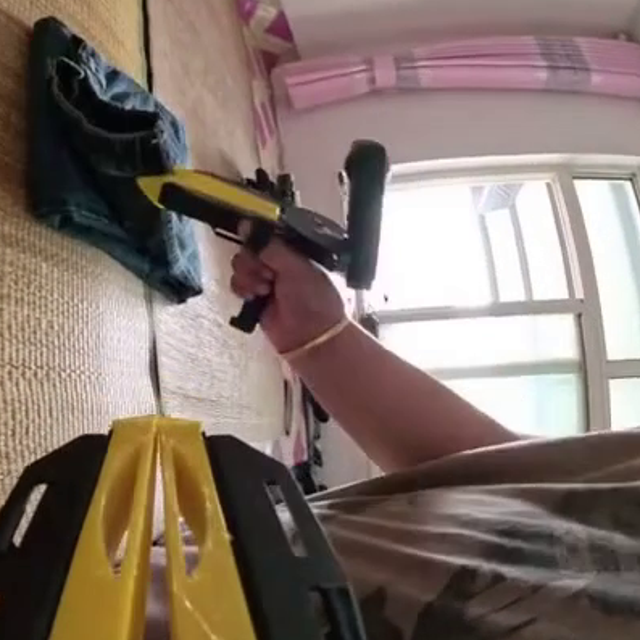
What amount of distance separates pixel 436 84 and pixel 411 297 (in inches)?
44.08

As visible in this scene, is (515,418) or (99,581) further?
(515,418)

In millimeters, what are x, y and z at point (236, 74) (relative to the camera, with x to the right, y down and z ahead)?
(-232, -866, 1505)

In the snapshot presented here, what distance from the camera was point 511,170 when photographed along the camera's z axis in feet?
7.943

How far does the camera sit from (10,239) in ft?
1.027

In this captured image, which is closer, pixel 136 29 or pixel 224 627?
pixel 224 627

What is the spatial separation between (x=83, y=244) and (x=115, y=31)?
0.385 metres

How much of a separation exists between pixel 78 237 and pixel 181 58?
0.697 metres

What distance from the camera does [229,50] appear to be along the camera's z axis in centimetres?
147.4

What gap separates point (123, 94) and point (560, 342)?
8.030 ft

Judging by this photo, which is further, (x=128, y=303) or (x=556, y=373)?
(x=556, y=373)

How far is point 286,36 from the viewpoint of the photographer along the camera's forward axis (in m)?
2.284

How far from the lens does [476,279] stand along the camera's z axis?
7.832 ft

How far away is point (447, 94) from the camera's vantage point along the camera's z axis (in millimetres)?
2377

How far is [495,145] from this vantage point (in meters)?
2.340

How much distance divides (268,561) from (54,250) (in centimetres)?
39.0

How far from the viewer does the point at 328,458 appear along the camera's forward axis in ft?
6.674

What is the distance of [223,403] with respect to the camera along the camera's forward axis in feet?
2.792

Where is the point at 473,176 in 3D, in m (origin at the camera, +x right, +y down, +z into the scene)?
(0.836, -0.760, 2.421)

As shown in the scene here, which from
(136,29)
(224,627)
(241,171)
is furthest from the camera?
(241,171)

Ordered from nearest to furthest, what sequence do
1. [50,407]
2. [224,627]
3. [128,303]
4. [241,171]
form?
[224,627] < [50,407] < [128,303] < [241,171]

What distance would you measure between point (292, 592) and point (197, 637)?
19 millimetres

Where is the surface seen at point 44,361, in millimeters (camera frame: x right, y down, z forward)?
(-229, 29, 334)
